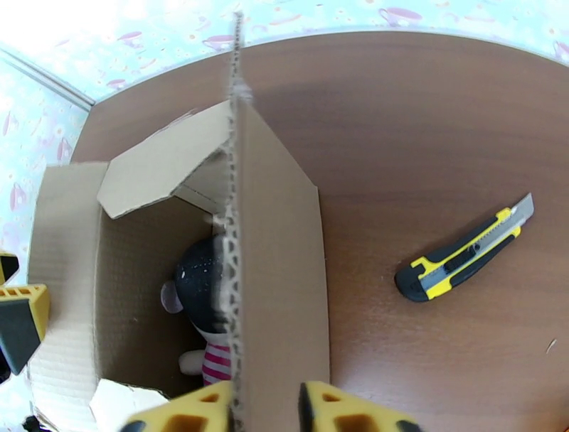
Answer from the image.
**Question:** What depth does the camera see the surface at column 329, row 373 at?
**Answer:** 26.1 centimeters

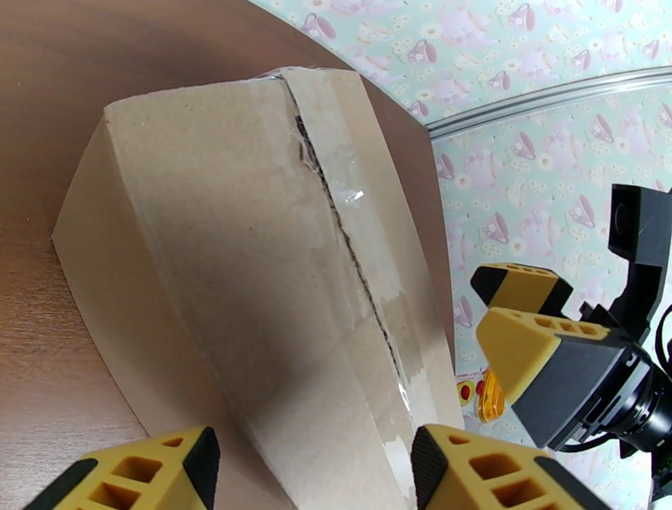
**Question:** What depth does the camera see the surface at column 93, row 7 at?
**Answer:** 19.3 centimeters

